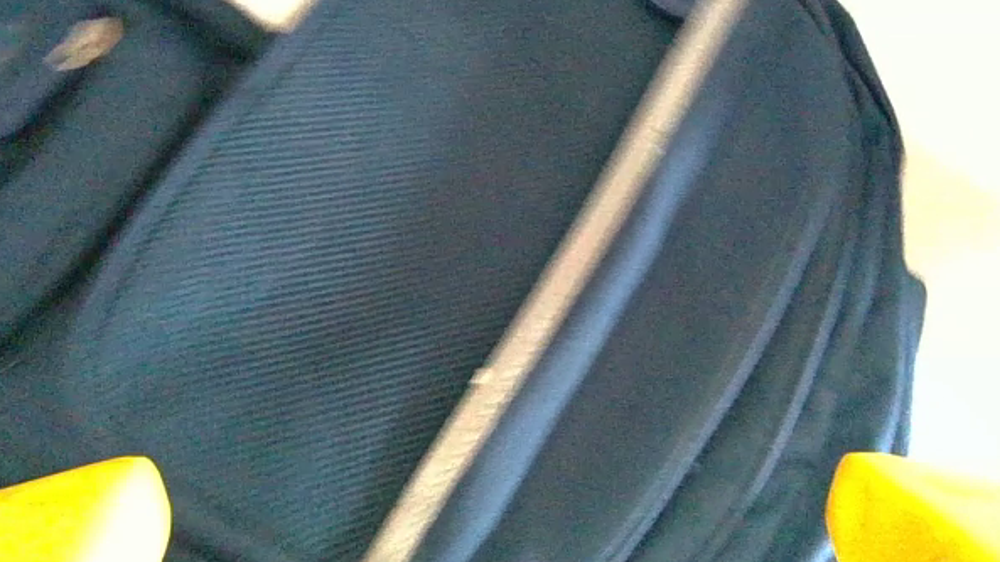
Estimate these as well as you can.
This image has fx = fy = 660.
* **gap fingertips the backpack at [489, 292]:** 94 mm
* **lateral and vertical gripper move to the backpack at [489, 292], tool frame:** left: 1 mm; down: 22 mm
